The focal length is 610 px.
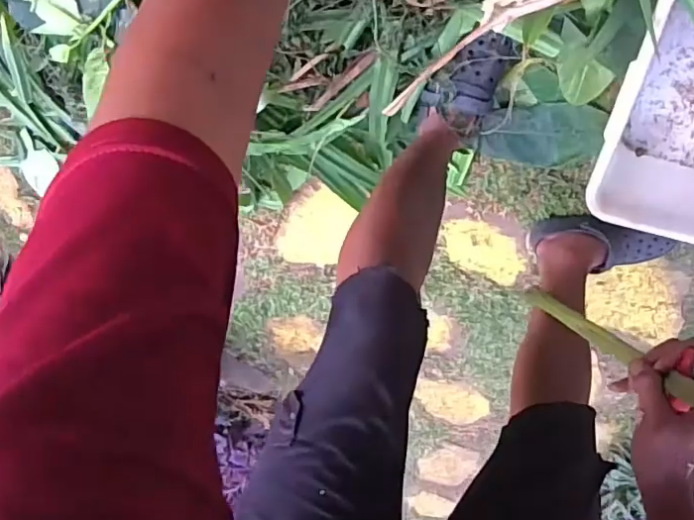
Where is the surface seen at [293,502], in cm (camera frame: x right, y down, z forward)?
(-5.4, 22.6, 53.3)

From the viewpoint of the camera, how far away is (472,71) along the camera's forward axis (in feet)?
2.859

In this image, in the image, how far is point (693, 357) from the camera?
0.415m

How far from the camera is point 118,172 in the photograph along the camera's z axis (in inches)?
8.32

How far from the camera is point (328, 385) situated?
58.0 centimetres

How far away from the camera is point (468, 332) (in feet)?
4.689

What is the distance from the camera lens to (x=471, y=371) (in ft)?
5.032

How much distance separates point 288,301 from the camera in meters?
1.510

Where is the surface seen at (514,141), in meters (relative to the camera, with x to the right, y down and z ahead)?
(0.286, -0.201, 1.002)

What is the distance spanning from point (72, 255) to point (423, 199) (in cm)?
62.6

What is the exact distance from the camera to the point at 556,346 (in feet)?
2.855

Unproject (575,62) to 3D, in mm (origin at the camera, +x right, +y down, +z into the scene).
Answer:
(345, -297, 844)

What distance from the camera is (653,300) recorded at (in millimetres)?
1189

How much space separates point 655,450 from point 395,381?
0.265 m
